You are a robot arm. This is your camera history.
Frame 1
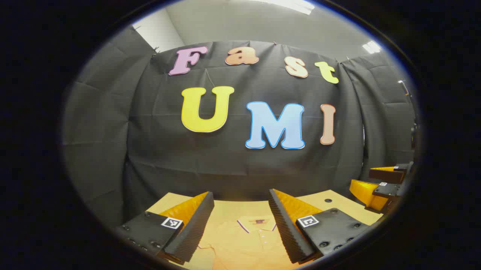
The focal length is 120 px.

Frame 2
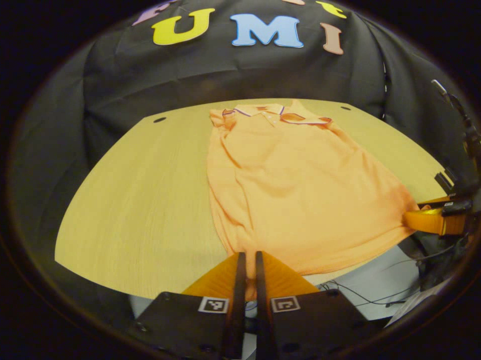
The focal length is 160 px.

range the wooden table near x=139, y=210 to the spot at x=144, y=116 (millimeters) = 820
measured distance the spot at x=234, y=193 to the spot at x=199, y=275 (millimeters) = 129
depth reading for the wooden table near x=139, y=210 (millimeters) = 209
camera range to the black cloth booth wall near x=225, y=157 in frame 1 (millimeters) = 707
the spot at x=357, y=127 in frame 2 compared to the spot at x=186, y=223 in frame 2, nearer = spot at x=186, y=223 in frame 2
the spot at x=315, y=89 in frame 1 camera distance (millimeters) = 728
